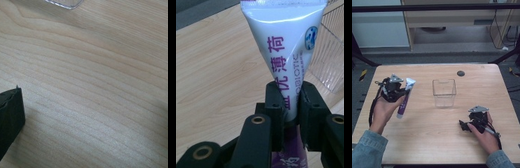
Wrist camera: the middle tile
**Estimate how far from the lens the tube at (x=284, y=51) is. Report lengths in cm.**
Roughly 7.9 cm

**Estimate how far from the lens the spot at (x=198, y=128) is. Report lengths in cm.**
Roughly 26.9 cm

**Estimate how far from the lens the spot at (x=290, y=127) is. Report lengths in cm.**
Roughly 9.5 cm

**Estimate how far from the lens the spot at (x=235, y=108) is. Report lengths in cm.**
Roughly 27.8 cm

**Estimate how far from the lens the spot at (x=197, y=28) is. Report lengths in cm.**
Roughly 38.5 cm

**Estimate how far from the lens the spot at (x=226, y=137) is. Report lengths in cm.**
Roughly 25.6 cm

